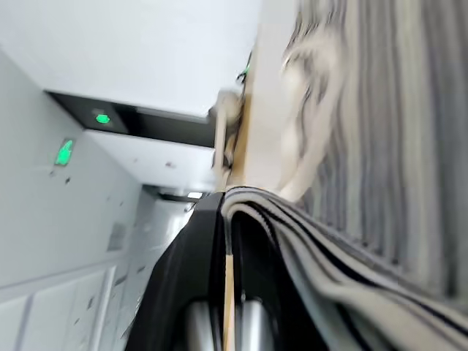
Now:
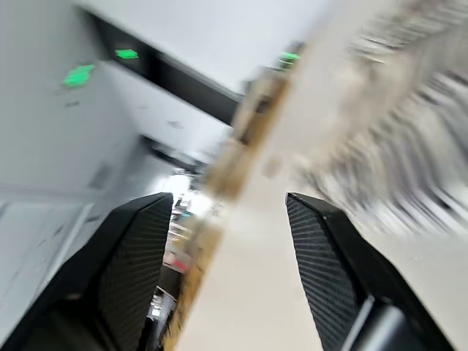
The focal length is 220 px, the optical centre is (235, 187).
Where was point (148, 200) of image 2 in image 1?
on the gripper
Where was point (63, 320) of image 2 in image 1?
on the gripper
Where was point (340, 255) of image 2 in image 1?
on the gripper
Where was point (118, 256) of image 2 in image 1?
on the gripper
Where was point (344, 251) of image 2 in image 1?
on the gripper
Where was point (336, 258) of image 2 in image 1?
on the gripper
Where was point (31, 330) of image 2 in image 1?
on the gripper
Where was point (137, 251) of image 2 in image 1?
on the gripper
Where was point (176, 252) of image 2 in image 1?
hidden
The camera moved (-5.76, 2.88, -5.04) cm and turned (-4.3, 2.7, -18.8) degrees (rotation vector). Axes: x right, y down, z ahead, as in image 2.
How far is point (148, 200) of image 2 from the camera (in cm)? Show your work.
In image 1: it moves with the camera, so can't triangulate
Depth ≈ 8.2 cm
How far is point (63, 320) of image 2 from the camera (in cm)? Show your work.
In image 1: it moves with the camera, so can't triangulate
Depth ≈ 4.8 cm
